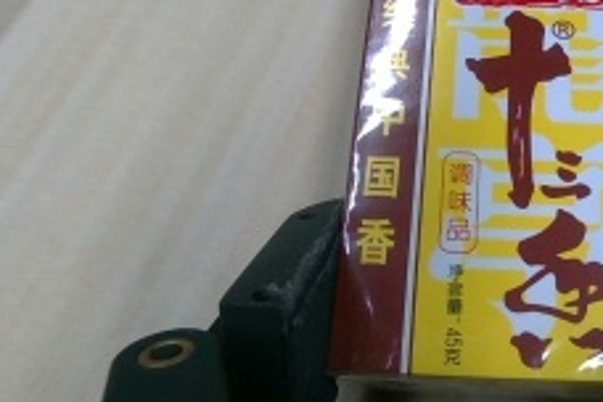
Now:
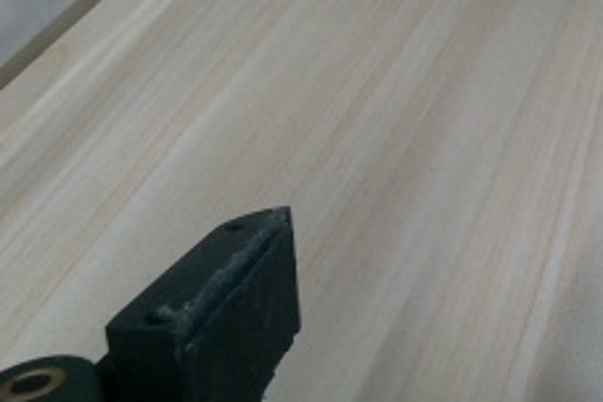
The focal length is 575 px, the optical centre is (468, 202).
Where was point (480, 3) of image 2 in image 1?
[349, 16]
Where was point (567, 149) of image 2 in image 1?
hidden
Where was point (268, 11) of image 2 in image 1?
[43, 71]
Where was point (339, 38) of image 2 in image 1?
[145, 101]
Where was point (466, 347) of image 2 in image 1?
out of view
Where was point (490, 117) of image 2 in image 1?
hidden
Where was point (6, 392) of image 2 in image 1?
on the gripper
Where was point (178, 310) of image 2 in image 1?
on the gripper
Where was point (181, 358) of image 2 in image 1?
on the gripper
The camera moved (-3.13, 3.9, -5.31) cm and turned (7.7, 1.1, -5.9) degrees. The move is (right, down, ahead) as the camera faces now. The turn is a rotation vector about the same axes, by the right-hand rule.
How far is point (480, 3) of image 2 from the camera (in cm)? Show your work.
Match in image 1: (349, 16)
Lens distortion: small
With the camera's turn undone = (349, 16) rotated by (-7.7, -1.1, 5.9) degrees = (357, 86)
Disparity in x = 357 - 480 = -123 px
Pixels from centre = 357 - 468 = -111 px
Depth = (focal length * move right - pixels from centre * move ahead) / disparity = (575 * (-3.13) - (-111) * (-5.31)) / (-123) = (-1799.75 - 589.41) / (-123) = -2389.16 / (-123) = 19.4 cm
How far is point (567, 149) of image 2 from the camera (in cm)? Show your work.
Match in image 1: hidden, so can't triangulate
Depth by eye: about 16.8 cm
